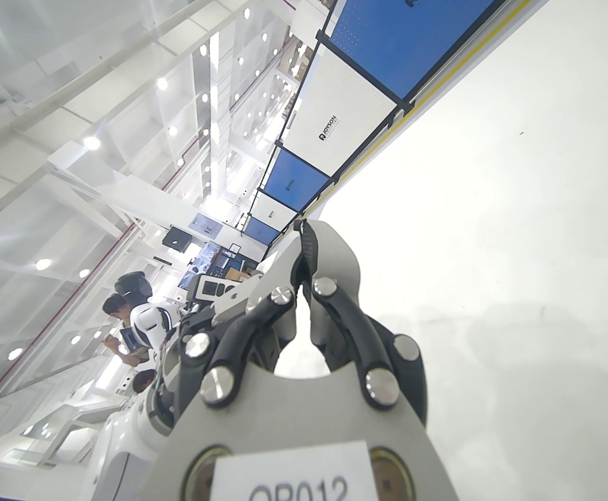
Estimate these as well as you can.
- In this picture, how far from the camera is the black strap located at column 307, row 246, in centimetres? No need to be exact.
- Approx. 11 centimetres
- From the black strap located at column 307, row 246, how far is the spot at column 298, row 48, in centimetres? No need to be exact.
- Approx. 801 centimetres
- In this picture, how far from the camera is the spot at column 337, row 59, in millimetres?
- Approx. 1991 millimetres
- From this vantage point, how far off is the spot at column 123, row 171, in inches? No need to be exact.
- Approx. 175 inches
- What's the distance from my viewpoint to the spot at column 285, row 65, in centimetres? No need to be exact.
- Approx. 604 centimetres
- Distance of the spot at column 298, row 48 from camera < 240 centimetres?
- Nope
